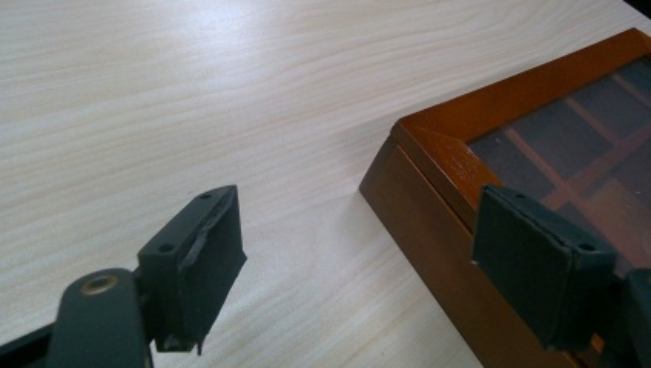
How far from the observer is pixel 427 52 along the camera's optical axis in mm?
292

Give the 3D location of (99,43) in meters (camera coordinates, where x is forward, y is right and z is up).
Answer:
(0.216, -0.149, 0.092)

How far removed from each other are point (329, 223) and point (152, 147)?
0.353 ft

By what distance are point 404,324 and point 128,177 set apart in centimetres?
16.2

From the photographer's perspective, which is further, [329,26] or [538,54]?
[538,54]

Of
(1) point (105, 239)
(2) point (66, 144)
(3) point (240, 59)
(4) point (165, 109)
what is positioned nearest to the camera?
(1) point (105, 239)

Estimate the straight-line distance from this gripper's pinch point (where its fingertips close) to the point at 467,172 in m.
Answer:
0.07

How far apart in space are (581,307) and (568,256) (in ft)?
0.04

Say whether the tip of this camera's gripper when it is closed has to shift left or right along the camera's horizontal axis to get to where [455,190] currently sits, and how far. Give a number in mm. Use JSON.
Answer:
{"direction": "right", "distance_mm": 44}

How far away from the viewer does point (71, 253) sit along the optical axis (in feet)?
0.49

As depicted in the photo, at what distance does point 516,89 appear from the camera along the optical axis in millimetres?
193

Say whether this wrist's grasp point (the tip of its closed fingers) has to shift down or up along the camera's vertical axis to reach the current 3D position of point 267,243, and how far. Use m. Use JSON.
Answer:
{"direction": "down", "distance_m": 0.023}

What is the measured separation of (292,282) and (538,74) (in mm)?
193

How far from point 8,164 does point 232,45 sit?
0.15m

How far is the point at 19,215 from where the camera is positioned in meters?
0.15

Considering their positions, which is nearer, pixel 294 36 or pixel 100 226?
pixel 100 226

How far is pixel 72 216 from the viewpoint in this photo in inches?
6.23

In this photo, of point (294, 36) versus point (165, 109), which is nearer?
point (165, 109)

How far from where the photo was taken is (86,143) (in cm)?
17.9

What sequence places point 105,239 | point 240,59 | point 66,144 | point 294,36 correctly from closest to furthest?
point 105,239 < point 66,144 < point 240,59 < point 294,36

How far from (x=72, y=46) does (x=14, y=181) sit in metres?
0.10

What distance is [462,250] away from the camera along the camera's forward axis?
0.495 ft

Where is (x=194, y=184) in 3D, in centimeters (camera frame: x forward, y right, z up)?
(18.0, -7.1, 0.0)

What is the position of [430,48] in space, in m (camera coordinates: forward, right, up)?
(0.297, 0.094, 0.122)

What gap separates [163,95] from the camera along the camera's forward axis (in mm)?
206

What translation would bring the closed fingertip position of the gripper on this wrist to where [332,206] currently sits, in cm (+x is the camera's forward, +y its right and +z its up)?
(7.9, -0.6, -0.5)

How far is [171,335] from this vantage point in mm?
67
